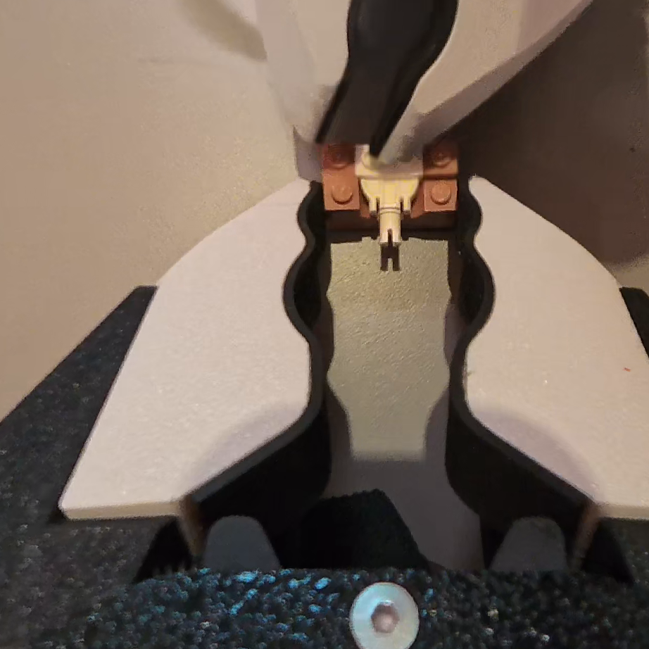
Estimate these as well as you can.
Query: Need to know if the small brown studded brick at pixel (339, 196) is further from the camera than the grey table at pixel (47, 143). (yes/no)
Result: no
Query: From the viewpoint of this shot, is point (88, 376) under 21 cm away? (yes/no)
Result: yes
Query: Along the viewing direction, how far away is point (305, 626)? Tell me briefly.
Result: Roughly 5.4 cm.
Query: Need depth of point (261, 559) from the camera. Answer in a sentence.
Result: It's roughly 6.2 cm from the lens.
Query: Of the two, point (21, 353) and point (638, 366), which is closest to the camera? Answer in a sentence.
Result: Point (638, 366) is nearer the lens.
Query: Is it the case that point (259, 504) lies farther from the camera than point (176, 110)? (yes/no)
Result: no
